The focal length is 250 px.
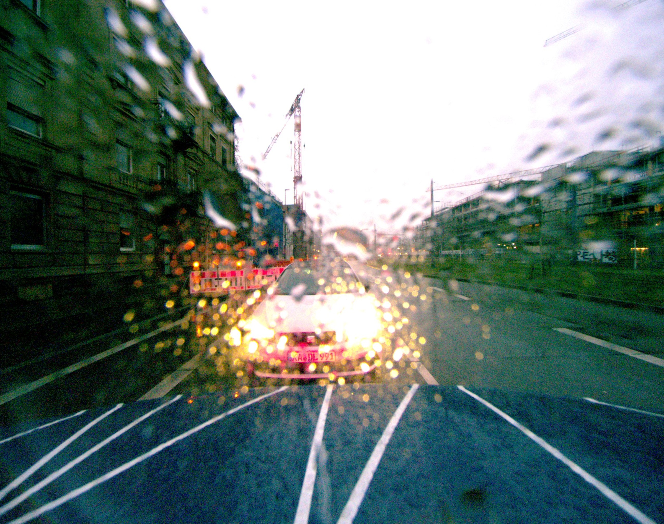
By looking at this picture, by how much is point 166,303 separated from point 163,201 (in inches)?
240

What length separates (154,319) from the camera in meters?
7.07

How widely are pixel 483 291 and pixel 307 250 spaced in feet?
91.8

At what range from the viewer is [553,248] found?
5337 cm

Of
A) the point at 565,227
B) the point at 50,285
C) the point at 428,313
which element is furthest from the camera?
the point at 565,227

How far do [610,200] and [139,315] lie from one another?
63.9 m

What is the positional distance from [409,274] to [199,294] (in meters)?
12.6

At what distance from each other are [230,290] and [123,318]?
400 centimetres

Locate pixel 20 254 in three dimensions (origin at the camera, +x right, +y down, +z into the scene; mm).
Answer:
(-9364, -228, 7578)

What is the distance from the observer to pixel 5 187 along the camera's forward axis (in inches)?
287

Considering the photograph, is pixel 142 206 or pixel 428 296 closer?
pixel 428 296

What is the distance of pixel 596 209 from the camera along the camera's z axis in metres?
44.4

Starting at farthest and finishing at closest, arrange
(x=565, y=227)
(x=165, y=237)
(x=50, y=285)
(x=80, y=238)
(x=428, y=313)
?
(x=565, y=227), (x=165, y=237), (x=80, y=238), (x=50, y=285), (x=428, y=313)

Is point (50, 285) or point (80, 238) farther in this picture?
point (80, 238)

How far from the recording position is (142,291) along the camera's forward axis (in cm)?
1112

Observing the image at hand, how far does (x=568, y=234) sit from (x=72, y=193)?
6987 cm

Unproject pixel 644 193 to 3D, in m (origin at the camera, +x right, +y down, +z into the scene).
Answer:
(45.79, -10.13, 36.78)

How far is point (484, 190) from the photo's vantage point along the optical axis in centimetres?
7690

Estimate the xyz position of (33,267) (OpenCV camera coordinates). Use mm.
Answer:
(-9382, 182, 7931)

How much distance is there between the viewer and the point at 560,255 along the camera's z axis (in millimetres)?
45942

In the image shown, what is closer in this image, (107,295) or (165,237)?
(107,295)

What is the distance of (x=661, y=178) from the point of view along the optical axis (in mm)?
35596

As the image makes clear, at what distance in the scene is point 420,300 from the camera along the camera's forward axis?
27.9 ft
